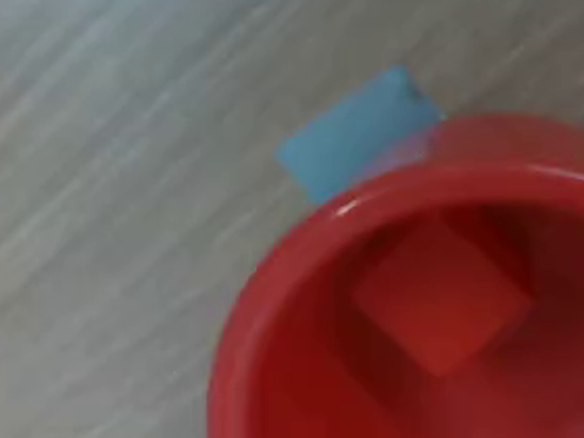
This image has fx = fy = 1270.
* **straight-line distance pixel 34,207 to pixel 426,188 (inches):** 4.7
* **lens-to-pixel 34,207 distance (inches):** 11.3
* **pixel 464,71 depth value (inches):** 10.4
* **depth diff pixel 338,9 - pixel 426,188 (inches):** 2.6
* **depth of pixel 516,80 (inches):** 10.4
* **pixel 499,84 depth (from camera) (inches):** 10.4
